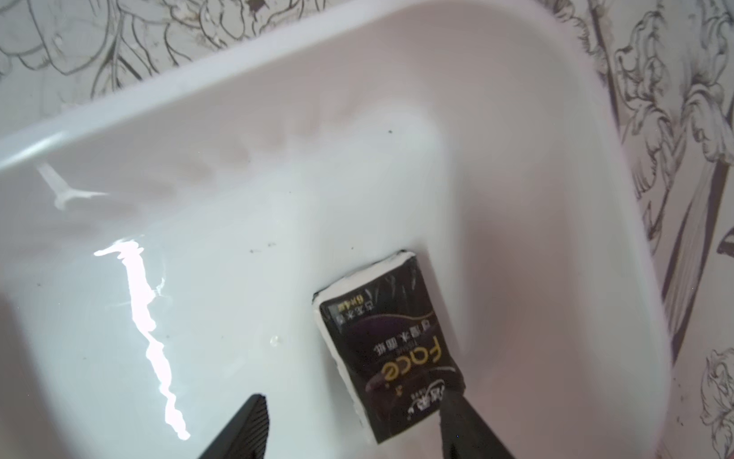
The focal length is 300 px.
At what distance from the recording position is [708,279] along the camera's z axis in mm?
194

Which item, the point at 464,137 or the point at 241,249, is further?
the point at 464,137

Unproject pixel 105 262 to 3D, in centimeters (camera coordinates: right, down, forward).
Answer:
(-10.7, 1.3, 11.8)

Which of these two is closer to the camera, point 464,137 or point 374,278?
point 374,278

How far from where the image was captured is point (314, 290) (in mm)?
138

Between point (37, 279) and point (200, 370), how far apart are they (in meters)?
0.071

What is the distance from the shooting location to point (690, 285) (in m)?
0.191

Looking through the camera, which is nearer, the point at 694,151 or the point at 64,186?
the point at 64,186

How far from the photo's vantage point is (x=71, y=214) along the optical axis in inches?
4.53

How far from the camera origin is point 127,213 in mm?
119

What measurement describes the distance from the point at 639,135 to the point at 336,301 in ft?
0.616

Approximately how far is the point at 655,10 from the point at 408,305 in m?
0.201

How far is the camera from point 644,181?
17.8 centimetres

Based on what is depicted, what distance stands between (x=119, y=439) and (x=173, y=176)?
0.349ft

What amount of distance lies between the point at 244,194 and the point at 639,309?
6.27 inches

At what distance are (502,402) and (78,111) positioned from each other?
23.4 cm

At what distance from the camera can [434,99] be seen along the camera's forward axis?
14.6cm

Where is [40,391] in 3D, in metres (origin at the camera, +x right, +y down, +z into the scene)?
(-0.131, 0.061, 0.114)

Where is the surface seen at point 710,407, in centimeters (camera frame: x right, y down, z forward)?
(22.4, 10.9, 20.2)

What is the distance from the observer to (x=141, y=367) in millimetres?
122

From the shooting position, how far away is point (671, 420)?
0.195 meters
